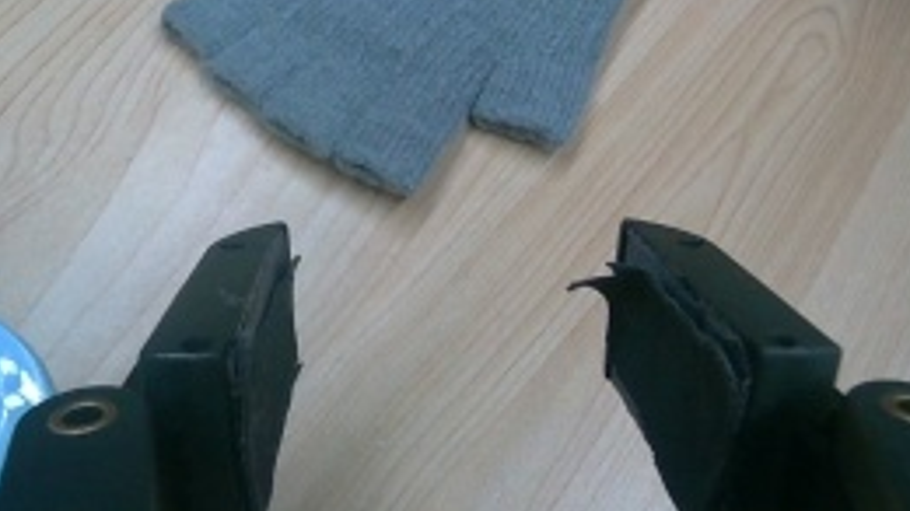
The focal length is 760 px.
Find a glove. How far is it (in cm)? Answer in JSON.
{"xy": [411, 22], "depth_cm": 22.1}
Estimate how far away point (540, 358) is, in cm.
19.2
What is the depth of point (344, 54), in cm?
21.5
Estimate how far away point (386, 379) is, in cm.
18.5
